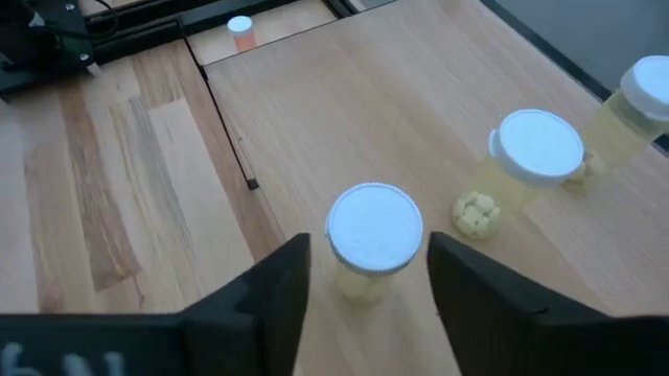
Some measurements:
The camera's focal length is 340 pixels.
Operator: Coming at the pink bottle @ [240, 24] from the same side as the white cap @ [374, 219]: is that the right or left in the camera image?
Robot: right
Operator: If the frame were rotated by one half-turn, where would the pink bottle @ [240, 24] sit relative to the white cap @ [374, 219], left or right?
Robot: right
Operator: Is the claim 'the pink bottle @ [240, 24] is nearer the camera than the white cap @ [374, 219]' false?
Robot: yes
